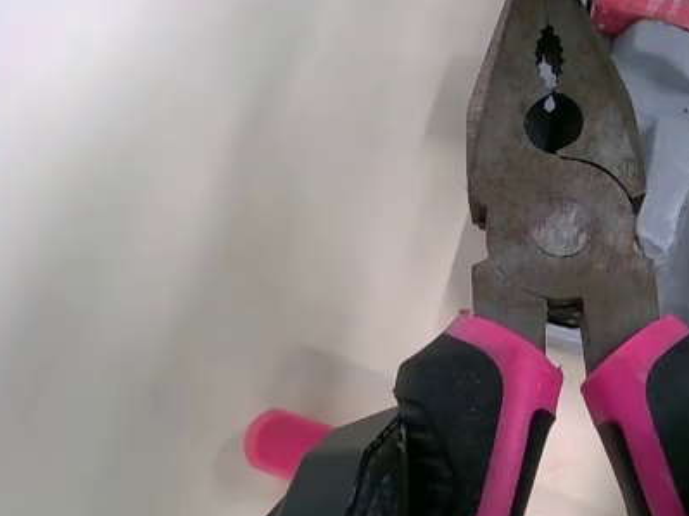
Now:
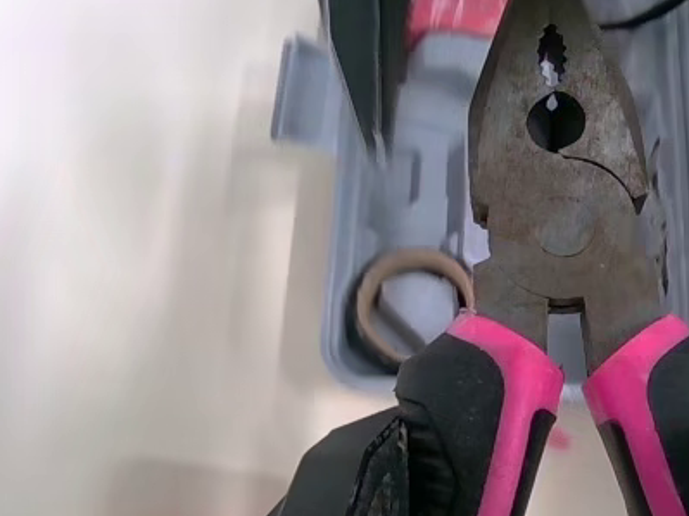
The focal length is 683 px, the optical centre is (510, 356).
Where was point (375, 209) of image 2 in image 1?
hidden
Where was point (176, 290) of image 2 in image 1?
[367, 208]
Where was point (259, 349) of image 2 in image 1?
[430, 275]
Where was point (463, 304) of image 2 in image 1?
hidden
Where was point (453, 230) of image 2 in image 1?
hidden
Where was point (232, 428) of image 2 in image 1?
[393, 340]
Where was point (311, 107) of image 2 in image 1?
hidden
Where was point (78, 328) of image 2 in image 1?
[275, 223]
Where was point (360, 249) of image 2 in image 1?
hidden
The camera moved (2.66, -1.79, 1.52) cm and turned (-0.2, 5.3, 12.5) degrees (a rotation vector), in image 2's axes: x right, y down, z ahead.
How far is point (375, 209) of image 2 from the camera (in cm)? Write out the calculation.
Match in image 1: hidden, so can't triangulate
Depth ≈ 22.6 cm
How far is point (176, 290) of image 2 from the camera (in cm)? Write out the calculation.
Match in image 1: (367, 208)
Lens distortion: small
With the camera's turn undone = (367, 208) rotated by (0.2, -5.3, -12.5) degrees = (270, 244)
Disparity in x = 270 − 176 = 94 px
Pixels from centre = 270 − 510 = -240 px
Depth = (focal length × move right − pixels from centre × move ahead) ÷ disparity = (683 × 2.66 − (-240) × 1.52) ÷ 94 = (1816.78 − (-364.8)) ÷ 94 = 2181.58 ÷ 94 = 23.2 cm
